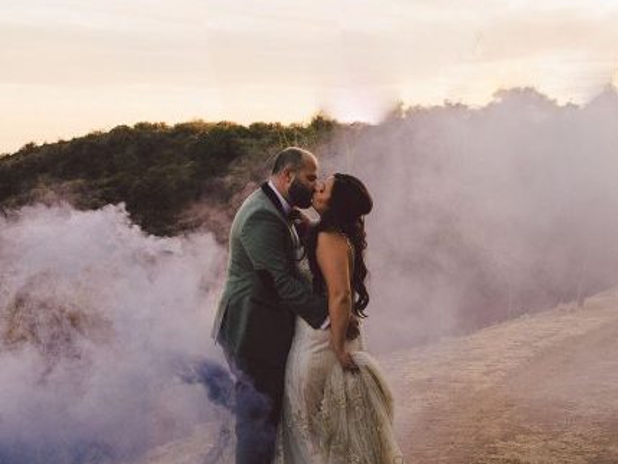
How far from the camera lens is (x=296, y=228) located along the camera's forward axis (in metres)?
5.09

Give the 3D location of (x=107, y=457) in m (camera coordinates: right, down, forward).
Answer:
(-1.62, 1.81, 6.96)

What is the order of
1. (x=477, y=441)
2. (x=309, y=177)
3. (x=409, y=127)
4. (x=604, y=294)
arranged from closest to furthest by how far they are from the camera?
(x=309, y=177) < (x=477, y=441) < (x=604, y=294) < (x=409, y=127)

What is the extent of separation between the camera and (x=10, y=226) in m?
17.9

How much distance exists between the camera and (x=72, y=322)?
9.32 metres

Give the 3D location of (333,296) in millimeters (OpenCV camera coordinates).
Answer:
(131, 345, 4711)

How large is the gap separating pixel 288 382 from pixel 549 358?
18.5ft

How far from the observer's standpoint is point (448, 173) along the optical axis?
58.7 feet

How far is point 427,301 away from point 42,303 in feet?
21.0

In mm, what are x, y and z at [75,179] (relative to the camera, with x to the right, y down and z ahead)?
(-6760, -1522, 25200)

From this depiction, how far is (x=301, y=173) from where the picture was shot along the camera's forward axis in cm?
487

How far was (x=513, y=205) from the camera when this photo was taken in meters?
17.3

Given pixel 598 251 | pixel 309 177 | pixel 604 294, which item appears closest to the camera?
pixel 309 177

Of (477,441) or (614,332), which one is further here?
(614,332)

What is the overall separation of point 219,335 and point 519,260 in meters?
11.8

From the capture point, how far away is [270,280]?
16.1ft

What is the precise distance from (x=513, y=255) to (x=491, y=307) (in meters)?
1.96

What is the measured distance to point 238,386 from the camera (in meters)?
5.03

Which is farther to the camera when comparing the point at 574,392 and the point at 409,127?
the point at 409,127

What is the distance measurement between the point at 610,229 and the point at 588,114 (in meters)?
3.57

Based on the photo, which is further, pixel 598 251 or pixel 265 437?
pixel 598 251

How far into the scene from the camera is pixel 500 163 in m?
18.2

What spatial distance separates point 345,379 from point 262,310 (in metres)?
0.61
